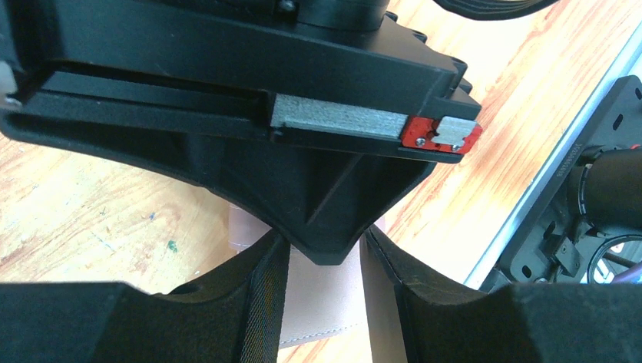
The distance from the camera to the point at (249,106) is 67 millimetres.
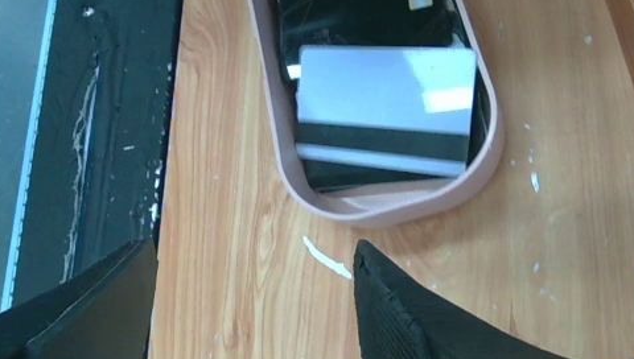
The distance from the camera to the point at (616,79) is 263 millimetres.
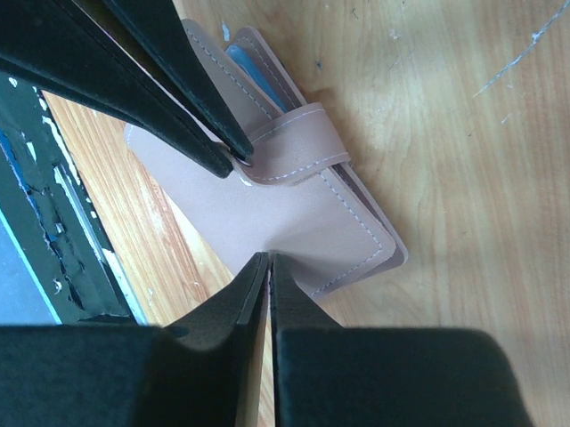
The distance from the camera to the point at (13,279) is 344 millimetres.
